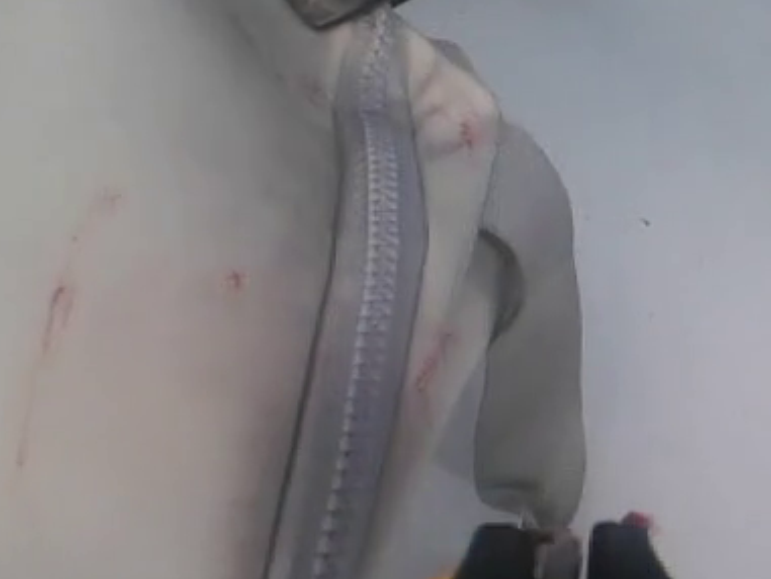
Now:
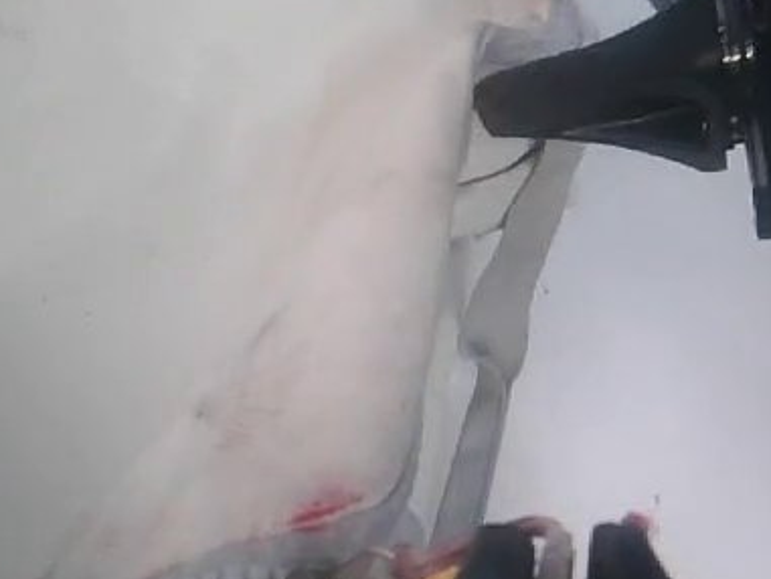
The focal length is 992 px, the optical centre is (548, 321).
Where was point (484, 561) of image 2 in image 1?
on the gripper
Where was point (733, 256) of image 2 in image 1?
out of view
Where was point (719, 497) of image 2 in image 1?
out of view
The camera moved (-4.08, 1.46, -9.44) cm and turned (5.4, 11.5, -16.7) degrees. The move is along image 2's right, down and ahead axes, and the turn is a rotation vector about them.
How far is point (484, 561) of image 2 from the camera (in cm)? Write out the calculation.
In image 1: it moves with the camera, so can't triangulate
Estimated depth ~ 10.2 cm
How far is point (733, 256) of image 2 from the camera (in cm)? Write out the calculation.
In image 1: out of view, so can't triangulate
Estimated depth ~ 69.7 cm
